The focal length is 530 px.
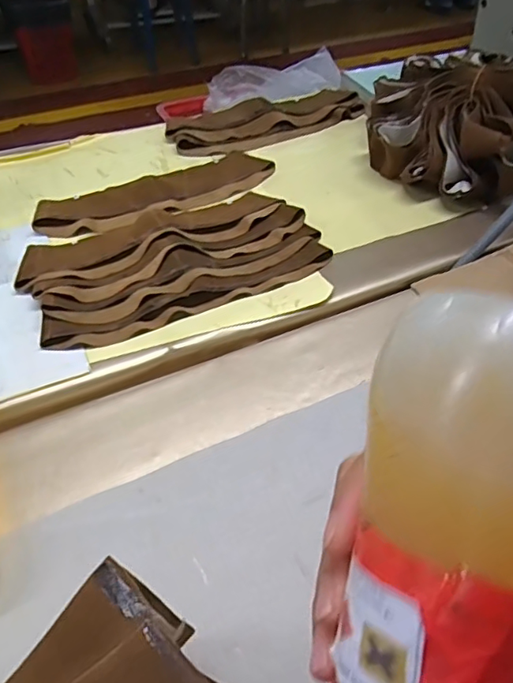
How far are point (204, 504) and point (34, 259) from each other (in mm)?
388

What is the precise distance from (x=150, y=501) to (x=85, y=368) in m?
0.171

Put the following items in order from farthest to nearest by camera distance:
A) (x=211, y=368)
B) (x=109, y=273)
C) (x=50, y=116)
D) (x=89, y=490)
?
(x=50, y=116) > (x=109, y=273) > (x=211, y=368) > (x=89, y=490)

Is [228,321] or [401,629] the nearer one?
[401,629]

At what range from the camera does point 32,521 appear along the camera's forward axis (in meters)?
0.463

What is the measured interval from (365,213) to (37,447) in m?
0.524

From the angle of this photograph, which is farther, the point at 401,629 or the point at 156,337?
the point at 156,337

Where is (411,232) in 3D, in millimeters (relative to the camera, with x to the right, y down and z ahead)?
(211, -149, 721)

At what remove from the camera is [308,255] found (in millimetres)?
695

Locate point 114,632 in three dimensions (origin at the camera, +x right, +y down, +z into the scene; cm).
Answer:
(-4.6, 9.6, 17.4)

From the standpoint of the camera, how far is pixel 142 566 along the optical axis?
17.52 inches

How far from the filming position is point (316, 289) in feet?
2.157

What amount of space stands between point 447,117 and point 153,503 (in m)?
0.693

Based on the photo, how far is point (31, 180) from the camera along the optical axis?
808mm

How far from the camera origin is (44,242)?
693mm

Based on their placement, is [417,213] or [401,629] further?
[417,213]

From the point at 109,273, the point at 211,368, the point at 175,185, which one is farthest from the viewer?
the point at 175,185

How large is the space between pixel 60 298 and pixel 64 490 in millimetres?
229

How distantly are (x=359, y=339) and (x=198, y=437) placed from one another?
216 millimetres

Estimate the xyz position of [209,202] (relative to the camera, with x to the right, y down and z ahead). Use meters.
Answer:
(-0.069, -0.205, 0.779)

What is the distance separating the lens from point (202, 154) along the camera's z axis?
86.8 cm

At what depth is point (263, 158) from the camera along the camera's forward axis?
0.837 metres

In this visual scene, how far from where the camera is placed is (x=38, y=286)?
0.618 meters
